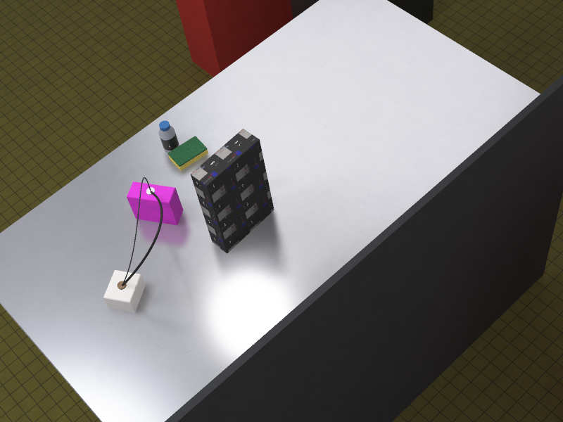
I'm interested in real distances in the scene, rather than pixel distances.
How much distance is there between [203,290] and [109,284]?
24.4 cm

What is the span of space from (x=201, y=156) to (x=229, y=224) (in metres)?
0.347

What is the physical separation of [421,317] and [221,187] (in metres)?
0.775

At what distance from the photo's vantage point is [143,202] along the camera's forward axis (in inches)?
96.88

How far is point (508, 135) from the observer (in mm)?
2292

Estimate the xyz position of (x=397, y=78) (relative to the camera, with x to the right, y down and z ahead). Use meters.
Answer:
(0.350, -0.401, 2.743)

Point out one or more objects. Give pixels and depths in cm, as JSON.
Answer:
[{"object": "bottle", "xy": [167, 136], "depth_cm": 261.3}, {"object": "box", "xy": [233, 190], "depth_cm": 230.1}]

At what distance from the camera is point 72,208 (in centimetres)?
259.7

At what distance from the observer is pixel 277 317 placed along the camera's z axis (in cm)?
231.8

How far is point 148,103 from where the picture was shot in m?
4.017

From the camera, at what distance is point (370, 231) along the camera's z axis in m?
2.436

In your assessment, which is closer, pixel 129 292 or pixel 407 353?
pixel 129 292

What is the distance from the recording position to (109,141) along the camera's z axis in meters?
3.912

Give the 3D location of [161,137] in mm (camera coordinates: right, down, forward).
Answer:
(-347, -213, 2620)

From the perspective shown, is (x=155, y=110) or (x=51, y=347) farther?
(x=155, y=110)

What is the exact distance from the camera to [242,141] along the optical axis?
2265 millimetres

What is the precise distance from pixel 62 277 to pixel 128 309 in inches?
9.14
